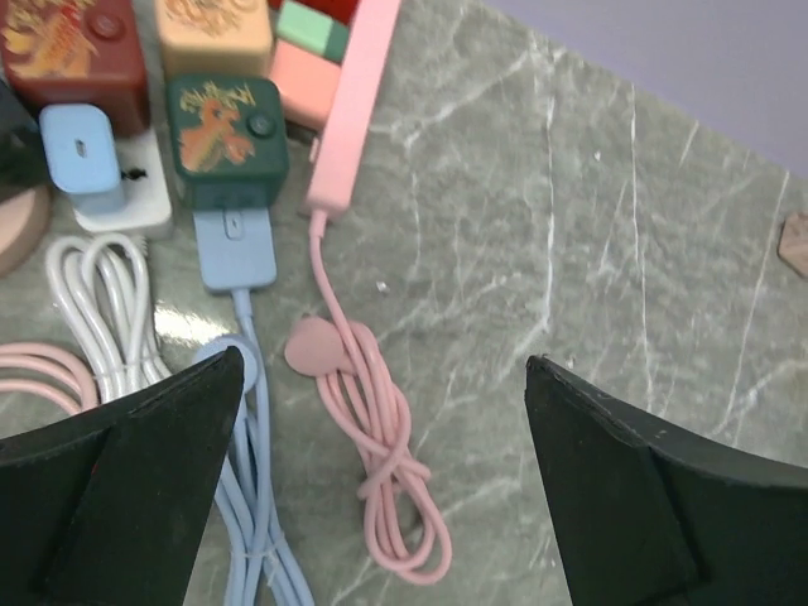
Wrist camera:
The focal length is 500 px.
Width across the green plug seen at <225, 119>, please.
0.057 m
If I drew a straight line from the green plug seen at <225, 119> to the pink power strip seen at <337, 150>, how long would it be?
0.081 m
